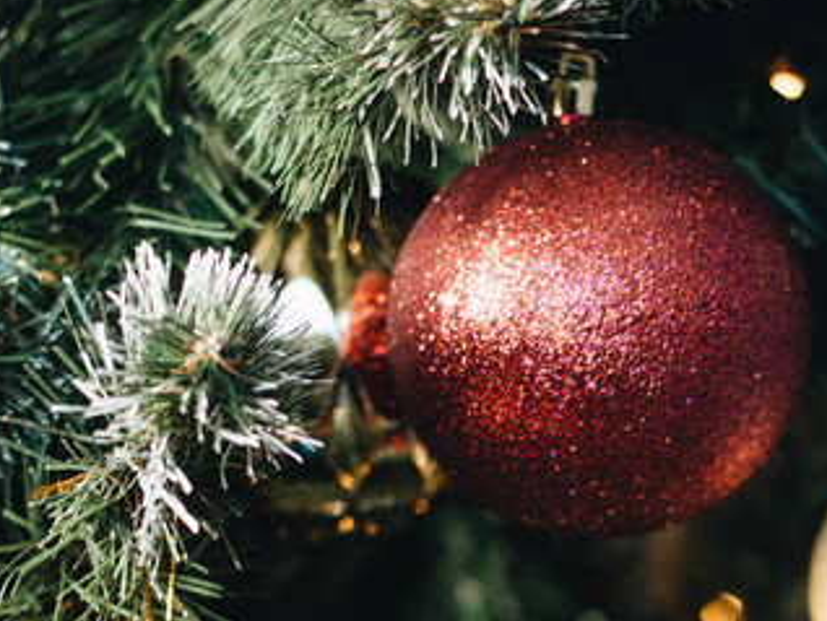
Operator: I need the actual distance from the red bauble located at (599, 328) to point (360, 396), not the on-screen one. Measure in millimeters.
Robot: 72 mm
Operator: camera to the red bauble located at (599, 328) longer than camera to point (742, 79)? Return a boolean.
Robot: False
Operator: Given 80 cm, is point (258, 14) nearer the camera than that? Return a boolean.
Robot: True
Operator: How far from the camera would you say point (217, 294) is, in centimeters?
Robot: 30.8 cm
